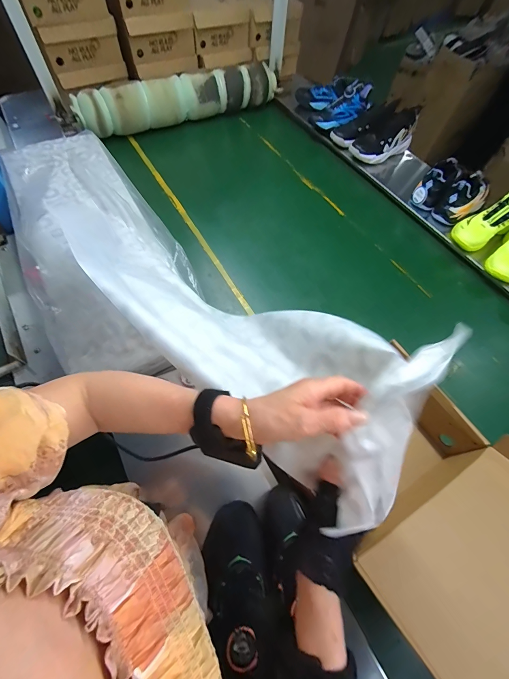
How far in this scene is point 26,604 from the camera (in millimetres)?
164

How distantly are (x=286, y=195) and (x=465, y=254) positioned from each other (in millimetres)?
587

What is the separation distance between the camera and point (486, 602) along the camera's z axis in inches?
16.31

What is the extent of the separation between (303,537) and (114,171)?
1.069 m

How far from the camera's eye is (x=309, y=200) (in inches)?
40.63

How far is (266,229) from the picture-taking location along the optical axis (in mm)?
903

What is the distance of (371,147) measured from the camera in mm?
1050

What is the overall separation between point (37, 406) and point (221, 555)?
36.3 cm

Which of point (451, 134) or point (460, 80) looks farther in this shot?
point (451, 134)

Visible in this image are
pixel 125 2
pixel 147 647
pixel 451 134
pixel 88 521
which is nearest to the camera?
pixel 147 647

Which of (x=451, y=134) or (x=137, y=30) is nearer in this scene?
(x=137, y=30)

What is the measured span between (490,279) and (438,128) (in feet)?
6.208

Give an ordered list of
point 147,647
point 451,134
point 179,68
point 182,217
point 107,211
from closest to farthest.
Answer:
point 147,647
point 107,211
point 182,217
point 179,68
point 451,134

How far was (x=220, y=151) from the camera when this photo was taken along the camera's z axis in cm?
115.1

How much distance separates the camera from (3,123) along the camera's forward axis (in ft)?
3.532

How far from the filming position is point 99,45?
1.064 meters

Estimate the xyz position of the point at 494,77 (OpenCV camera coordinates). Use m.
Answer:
(1.453, -1.585, 1.826)

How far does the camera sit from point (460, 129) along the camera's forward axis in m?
2.050

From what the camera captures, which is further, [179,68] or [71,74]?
[179,68]

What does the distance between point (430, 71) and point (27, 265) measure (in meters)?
2.596

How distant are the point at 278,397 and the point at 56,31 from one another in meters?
1.424

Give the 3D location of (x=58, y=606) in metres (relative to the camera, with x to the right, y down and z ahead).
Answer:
(-0.111, 0.151, 0.171)

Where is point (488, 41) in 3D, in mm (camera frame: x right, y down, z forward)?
(1417, -1801, 1821)
